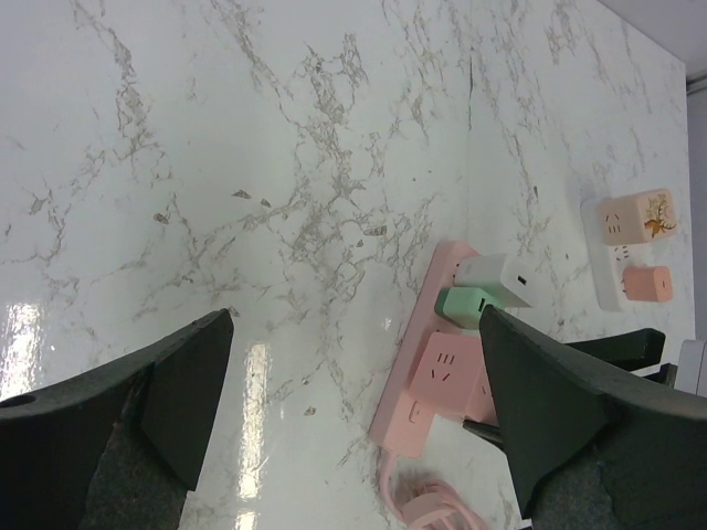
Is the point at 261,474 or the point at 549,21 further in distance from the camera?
the point at 549,21

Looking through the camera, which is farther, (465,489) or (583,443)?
(465,489)

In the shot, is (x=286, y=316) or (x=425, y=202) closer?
(x=286, y=316)

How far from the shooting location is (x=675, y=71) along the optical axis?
74.0 cm

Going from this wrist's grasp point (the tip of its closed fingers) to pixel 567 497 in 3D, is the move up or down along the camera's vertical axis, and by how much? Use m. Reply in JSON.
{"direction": "down", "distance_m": 0.029}

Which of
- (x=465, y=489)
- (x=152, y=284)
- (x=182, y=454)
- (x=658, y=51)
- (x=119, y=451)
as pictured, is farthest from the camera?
(x=658, y=51)

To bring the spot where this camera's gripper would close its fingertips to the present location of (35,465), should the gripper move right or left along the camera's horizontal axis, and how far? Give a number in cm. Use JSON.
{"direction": "left", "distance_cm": 4.4}

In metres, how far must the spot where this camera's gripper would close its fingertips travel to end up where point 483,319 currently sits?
0.044

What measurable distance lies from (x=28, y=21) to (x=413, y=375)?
37.8cm

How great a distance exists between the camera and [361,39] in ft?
1.347

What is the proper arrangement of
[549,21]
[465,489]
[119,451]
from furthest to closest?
[549,21] > [465,489] > [119,451]

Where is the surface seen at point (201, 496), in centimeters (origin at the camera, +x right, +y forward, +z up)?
(-11.4, 30.9, -16.6)

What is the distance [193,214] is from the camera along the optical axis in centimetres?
32.1

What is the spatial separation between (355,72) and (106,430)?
39.2 centimetres

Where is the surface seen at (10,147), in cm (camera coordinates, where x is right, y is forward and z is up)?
(-21.9, 26.8, 7.5)

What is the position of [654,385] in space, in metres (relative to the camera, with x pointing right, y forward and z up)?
(0.056, 0.082, -0.023)

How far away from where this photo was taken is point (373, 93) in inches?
16.23

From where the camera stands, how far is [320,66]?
38.5 cm

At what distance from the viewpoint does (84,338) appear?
280mm

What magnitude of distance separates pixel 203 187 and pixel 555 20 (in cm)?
52.7

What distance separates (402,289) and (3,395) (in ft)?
0.994

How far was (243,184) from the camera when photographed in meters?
0.342

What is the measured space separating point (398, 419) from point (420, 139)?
0.269 m

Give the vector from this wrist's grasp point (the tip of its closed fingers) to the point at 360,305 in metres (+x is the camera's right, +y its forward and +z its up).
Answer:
(0.002, 0.238, -0.016)

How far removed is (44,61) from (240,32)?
14.1 centimetres

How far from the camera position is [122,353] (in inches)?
11.45

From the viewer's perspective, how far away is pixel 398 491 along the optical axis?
392 millimetres
